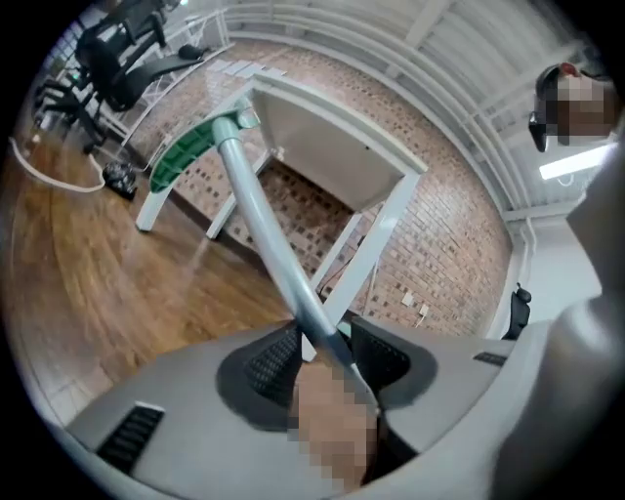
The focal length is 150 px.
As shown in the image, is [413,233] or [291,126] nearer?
[291,126]

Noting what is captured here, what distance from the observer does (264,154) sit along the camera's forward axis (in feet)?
2.69

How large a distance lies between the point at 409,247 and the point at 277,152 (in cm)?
116.1

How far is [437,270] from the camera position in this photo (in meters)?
1.08

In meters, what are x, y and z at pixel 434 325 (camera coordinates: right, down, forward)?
(1.088, 0.740, 1.072)

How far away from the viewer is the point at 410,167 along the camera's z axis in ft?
1.37

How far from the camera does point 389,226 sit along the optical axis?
411mm

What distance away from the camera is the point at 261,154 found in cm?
88.6

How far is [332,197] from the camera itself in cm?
96.0

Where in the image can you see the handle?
(265, 234)

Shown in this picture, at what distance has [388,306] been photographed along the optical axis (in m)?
1.01

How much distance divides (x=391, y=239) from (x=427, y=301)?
26.19 inches

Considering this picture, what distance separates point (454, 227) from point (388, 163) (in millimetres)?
1301

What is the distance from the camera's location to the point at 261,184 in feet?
2.94

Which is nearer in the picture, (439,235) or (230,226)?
(230,226)

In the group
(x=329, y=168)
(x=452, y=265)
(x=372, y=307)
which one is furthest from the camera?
(x=452, y=265)

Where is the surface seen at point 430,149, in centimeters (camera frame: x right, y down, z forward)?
(111.6, -97.5, 109.3)

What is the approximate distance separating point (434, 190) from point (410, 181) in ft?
3.44
